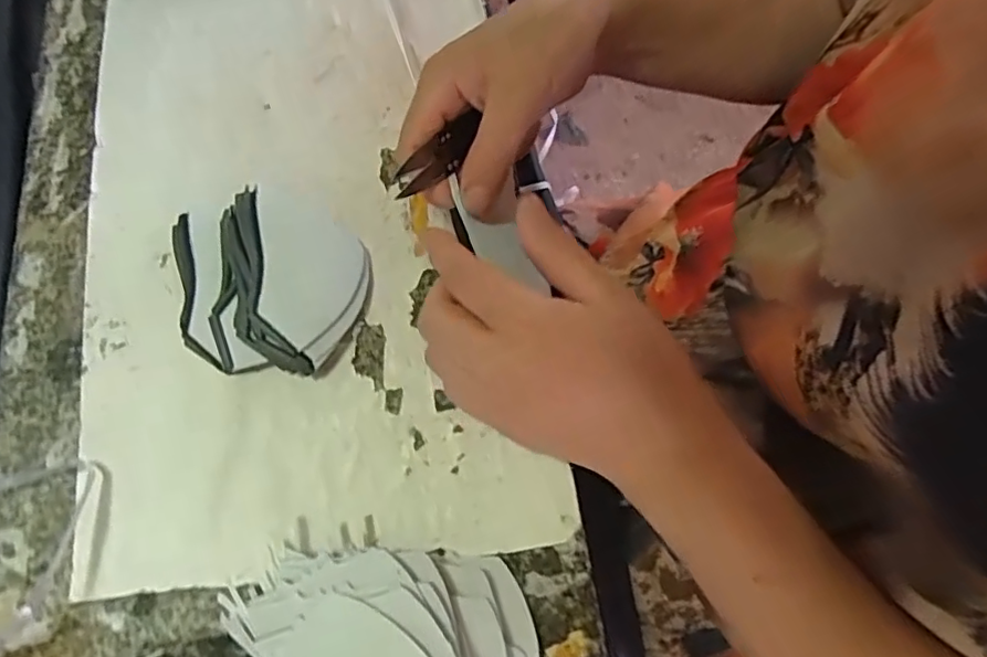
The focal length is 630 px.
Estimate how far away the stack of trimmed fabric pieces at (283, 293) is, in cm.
34.5
